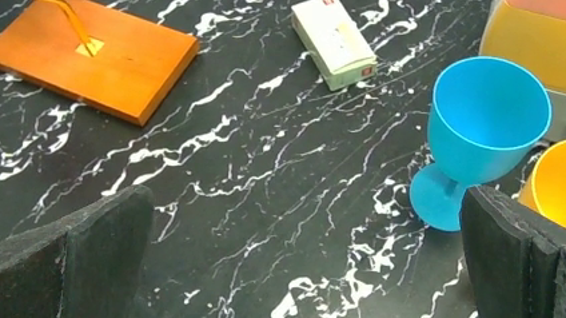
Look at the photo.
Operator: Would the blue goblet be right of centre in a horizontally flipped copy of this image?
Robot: no
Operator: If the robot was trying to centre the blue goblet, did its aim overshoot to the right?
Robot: no
